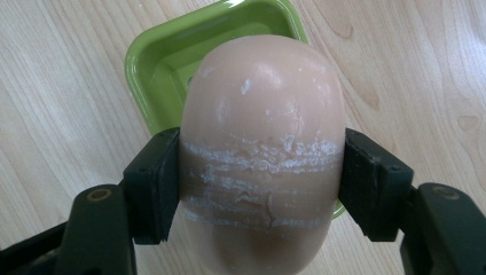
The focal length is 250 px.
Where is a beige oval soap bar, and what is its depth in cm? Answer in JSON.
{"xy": [261, 149], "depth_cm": 7.6}
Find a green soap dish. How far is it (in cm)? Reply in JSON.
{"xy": [167, 50], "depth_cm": 13.8}
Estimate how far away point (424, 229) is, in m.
0.061
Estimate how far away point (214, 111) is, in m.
0.078
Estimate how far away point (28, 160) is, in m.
0.156
